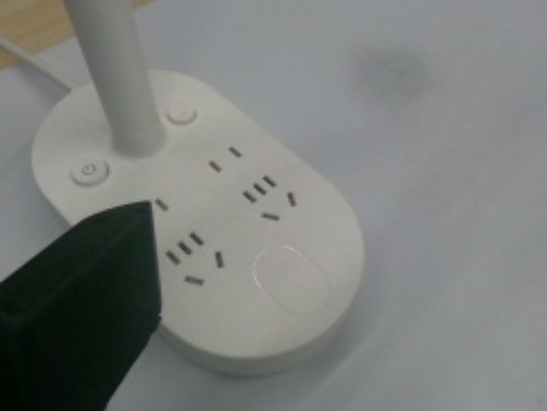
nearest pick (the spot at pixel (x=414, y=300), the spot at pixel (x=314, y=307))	The spot at pixel (x=314, y=307).
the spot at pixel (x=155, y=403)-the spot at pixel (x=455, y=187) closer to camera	The spot at pixel (x=155, y=403).
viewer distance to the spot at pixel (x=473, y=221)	264 millimetres.
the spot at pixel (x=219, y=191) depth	233 millimetres.
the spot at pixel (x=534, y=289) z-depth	244 millimetres.
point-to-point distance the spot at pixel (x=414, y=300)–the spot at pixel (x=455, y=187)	76 millimetres.
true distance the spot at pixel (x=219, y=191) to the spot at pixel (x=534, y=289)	168 millimetres.
